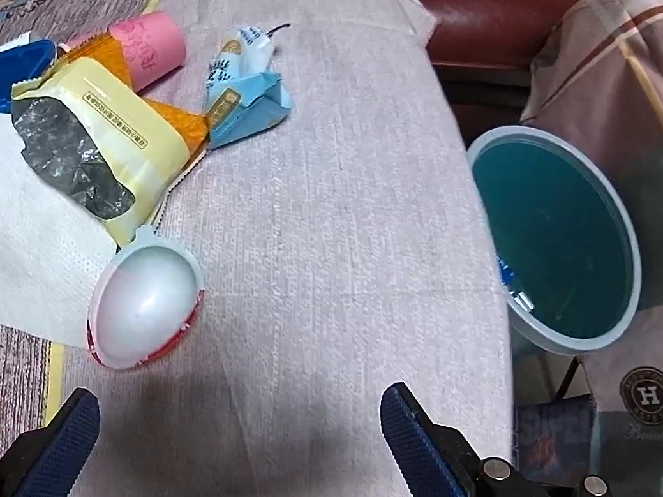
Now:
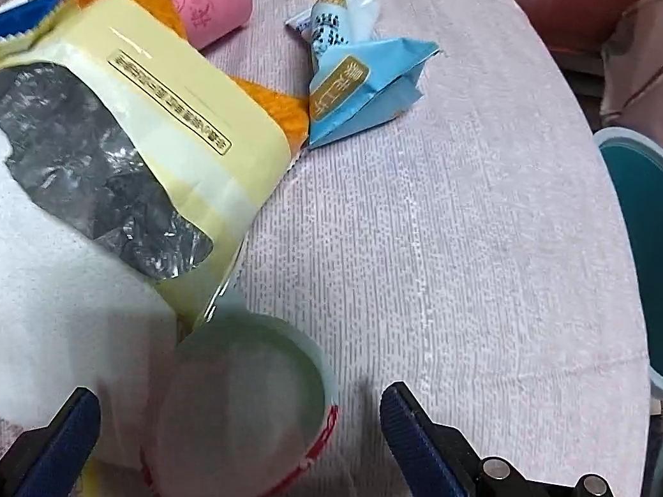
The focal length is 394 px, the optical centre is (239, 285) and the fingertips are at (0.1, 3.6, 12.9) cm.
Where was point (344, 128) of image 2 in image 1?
[231, 134]
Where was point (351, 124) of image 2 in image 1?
[236, 131]
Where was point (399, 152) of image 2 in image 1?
[274, 149]
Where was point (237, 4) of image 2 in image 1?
[173, 52]
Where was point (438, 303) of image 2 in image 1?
[287, 241]
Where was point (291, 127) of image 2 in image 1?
[193, 135]
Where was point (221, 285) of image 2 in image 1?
[142, 226]
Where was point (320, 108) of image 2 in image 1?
[213, 122]
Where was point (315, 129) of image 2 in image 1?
[211, 136]
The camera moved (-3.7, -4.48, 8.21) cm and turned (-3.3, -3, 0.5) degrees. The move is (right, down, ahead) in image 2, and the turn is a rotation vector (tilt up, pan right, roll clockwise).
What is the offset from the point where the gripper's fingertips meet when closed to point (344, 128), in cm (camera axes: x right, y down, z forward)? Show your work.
In image 1: (231, 134)
Lens distortion: too large to triangulate
Estimated depth ≈ 14.9 cm
Right of the camera ≈ 4.3 cm
Down from the camera ≈ -6.5 cm
From the fingertips = (right, down, depth) - fingertips = (4.3, -6.5, 14.9) - (0.1, 3.6, 12.9) = (4.2, -10.1, 2.0) cm
If I closed now, would that point be between the fingertips? no
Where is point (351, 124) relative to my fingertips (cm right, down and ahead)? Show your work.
In image 1: (236, 131)
Lens distortion: too large to triangulate
Estimated depth ≈ 14.7 cm
Right of the camera ≈ 4.6 cm
Down from the camera ≈ -6.6 cm
From the fingertips = (right, down, depth) - fingertips = (4.6, -6.6, 14.7) - (0.1, 3.6, 12.9) = (4.5, -10.2, 1.8) cm
If I closed now, would that point be between the fingertips? no
